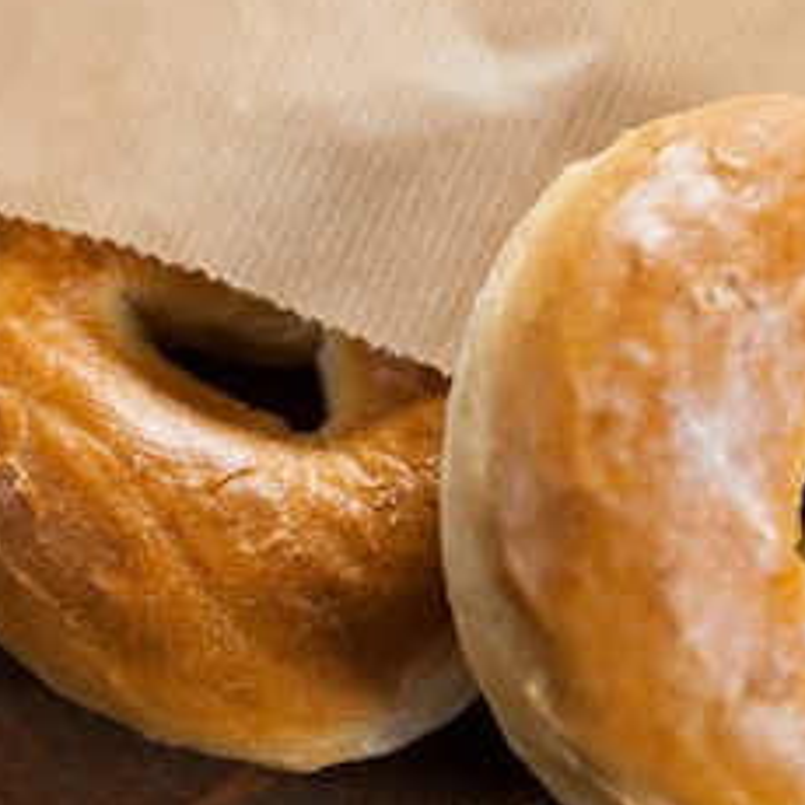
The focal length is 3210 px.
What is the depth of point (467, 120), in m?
0.44
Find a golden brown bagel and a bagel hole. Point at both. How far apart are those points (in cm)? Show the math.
Golden brown bagel: pixel (782, 498), depth ~ 39.1 cm
Bagel hole: pixel (250, 365), depth ~ 46.9 cm
Gap in the image plane ~ 6.2 cm
Depth gap = 46.9 - 39.1 = 7.8 cm
Total distance = sqrt(gap in the image plane**2 + depth gap**2) = sqrt(6.2**2 + 7.8**2) = 10.0 cm
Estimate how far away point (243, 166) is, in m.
0.44
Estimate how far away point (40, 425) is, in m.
0.43
